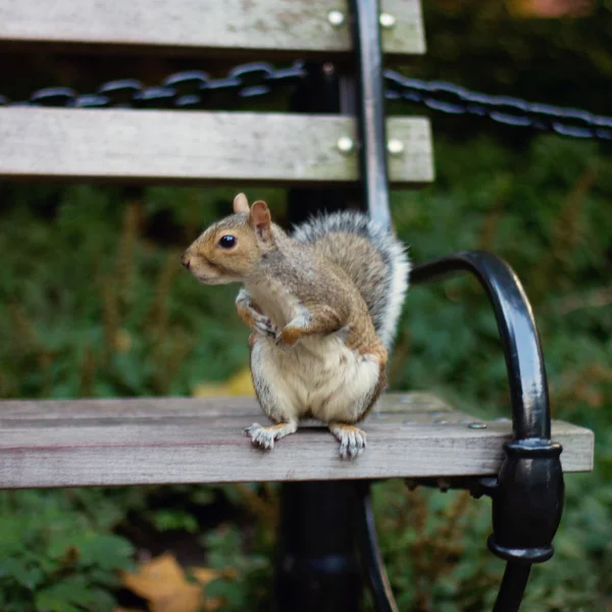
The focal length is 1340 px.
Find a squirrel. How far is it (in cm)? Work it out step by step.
Pixel: (309, 312)
Endpoints: (260, 200), (360, 453)
Span in pixels = √((360 - 260)² + (453 - 200)²) = 272 px
Real span ≈ 21.0 cm
Depth = focal length × real span / span in pixels = 1340 × 21.0 / 272 = 103.5 cm
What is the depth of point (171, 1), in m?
1.29
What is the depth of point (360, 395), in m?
1.02
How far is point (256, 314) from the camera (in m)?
1.04
